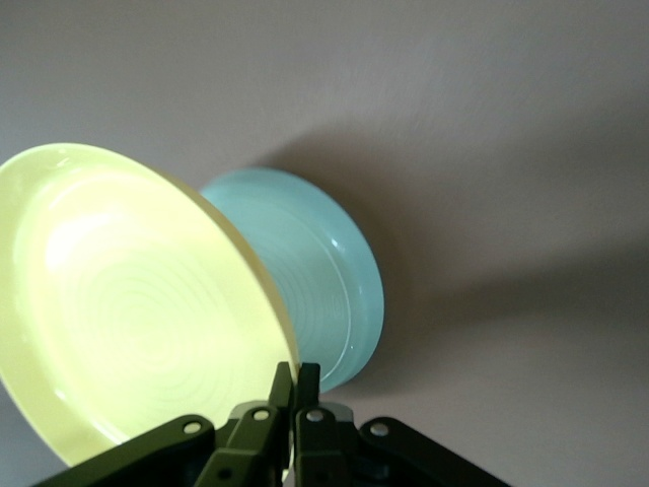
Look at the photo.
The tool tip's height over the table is one hundred nine millimetres.
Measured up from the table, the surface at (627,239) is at zero millimetres.
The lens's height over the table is two hundred thirty millimetres.
